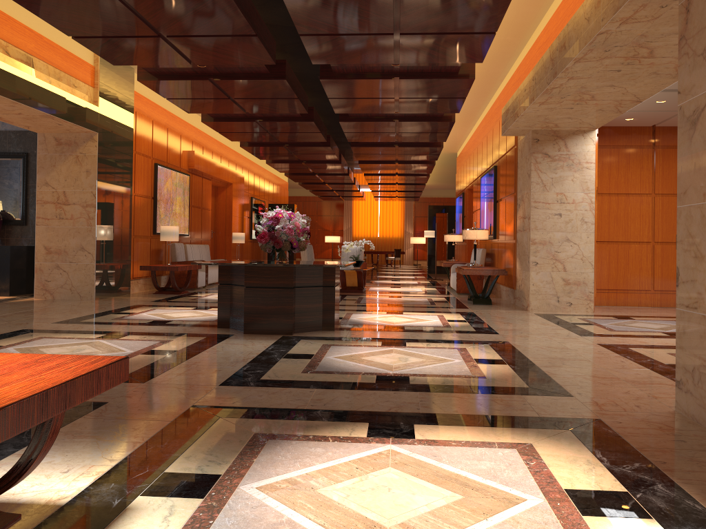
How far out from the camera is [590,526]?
6.73 ft

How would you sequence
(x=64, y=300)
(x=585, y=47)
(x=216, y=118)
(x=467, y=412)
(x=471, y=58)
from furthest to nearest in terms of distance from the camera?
(x=216, y=118) > (x=64, y=300) > (x=471, y=58) > (x=585, y=47) > (x=467, y=412)

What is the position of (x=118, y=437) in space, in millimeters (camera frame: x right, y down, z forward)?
(-1126, 946, 2931)

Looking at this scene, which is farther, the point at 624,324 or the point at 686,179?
the point at 624,324

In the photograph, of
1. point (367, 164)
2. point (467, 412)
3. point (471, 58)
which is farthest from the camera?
point (367, 164)

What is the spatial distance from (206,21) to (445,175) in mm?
21704

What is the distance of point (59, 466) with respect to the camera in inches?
99.7

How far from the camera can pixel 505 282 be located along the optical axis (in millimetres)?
11044

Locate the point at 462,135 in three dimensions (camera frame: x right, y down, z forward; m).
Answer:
(3.15, -3.00, 17.50)

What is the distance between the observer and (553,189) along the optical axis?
917cm

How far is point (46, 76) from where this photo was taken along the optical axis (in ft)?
28.5

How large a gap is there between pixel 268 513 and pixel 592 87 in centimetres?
610

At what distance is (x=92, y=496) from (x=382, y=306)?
7.46 metres

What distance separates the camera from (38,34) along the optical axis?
845cm

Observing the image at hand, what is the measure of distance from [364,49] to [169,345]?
4059 mm

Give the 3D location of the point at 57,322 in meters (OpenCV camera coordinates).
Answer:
(-3.46, 0.96, 7.16)

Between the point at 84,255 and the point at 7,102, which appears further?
the point at 84,255

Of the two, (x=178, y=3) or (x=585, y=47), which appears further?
(x=178, y=3)

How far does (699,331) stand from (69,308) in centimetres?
791

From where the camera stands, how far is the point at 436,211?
73.0ft

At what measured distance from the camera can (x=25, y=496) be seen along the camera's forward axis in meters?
2.23

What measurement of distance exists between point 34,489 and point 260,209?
780 inches

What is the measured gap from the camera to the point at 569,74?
6.26 meters
